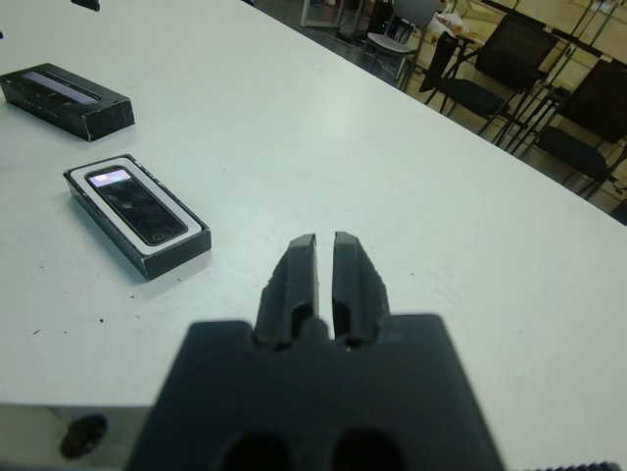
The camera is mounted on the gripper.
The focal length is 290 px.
What's the z-distance of the box from the camera? Answer: 0.181 m.
0.11 m: is the box wider than that? Reply YES or NO. Answer: NO
